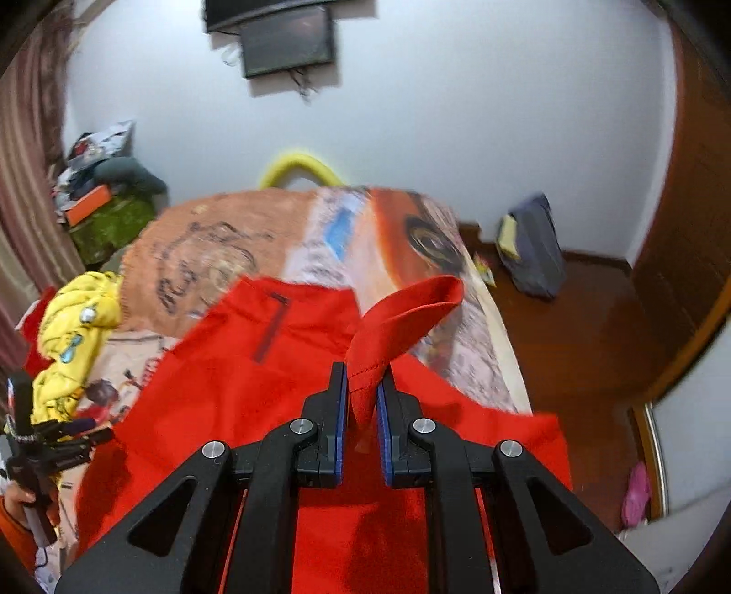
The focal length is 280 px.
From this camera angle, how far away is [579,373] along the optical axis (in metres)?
0.825

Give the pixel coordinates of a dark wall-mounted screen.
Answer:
(287, 40)

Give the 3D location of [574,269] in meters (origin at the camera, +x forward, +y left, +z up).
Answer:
(1.271, -1.269, 0.188)

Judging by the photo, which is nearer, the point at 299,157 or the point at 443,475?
the point at 443,475

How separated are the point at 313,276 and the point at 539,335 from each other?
100.5 cm

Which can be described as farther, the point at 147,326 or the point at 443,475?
the point at 147,326

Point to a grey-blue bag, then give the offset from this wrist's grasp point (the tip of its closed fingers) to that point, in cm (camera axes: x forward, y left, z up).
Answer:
[532, 246], offset (95.0, -79.3, 28.6)

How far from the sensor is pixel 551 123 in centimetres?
86.6

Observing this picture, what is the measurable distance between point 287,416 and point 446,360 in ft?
0.747

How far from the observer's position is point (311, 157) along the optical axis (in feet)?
3.835

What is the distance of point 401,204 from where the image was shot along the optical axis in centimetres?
59.0

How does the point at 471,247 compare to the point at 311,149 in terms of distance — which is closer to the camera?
the point at 471,247

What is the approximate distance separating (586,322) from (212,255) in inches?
58.42

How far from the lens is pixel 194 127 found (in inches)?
41.30

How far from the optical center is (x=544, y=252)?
1.062 m

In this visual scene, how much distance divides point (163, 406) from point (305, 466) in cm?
34.5

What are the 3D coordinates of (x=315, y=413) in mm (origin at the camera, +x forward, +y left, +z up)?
(82, 13, -35)

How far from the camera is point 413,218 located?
1.848 feet

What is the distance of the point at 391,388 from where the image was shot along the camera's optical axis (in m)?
0.094
